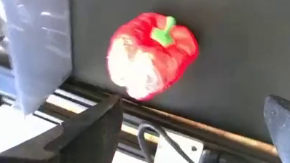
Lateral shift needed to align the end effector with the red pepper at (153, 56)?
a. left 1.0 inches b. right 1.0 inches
a
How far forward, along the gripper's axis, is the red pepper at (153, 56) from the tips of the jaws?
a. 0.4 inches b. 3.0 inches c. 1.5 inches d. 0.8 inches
b
